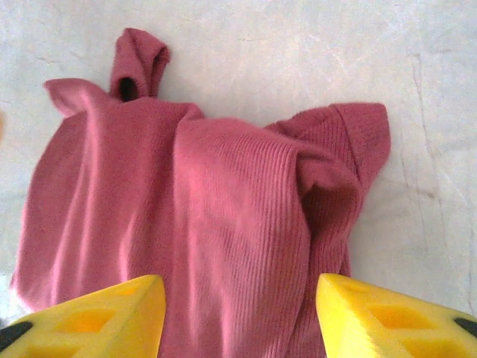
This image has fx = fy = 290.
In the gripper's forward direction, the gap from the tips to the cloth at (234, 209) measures 27 mm.
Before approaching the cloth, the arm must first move 2 mm left and 14 mm up.
